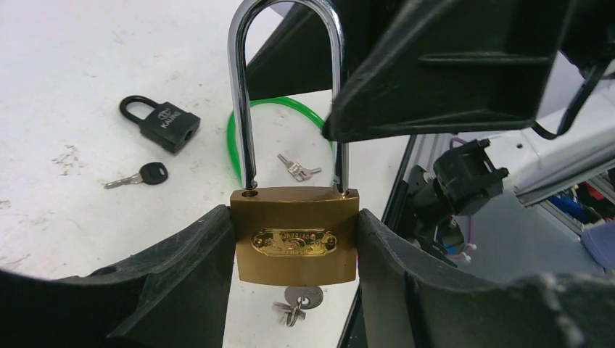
After a horizontal mirror of the image, is the brass padlock seen at (293,221) found to the left or right of the small key seen at (152,174)?
A: right
B: left
B: left
To make the brass padlock seen at (293,221)'s bounding box enclose the small key seen at (152,174) as well, do you extend it on the left or right side?
A: left
B: right
A: left
A curtain is lowered over the photo from its top edge. Which of the brass padlock seen at (293,221) or the black padlock seen at (170,126) gets covered first?
A: the brass padlock
B: the black padlock
B: the black padlock
